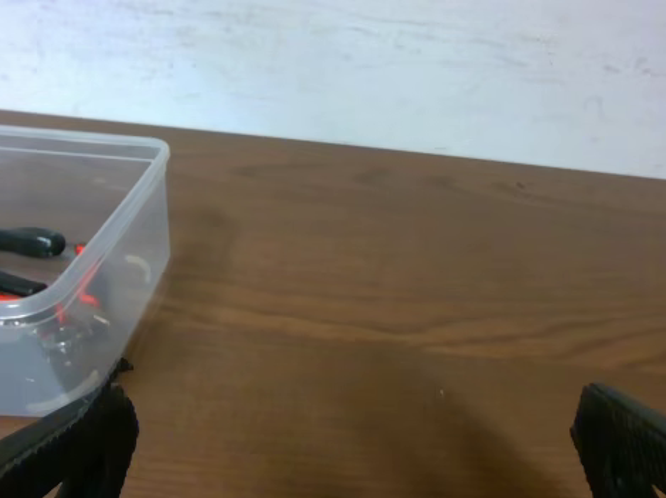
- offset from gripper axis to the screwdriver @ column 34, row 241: left by 249 mm, down by 69 mm
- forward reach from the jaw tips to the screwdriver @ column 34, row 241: 255 mm
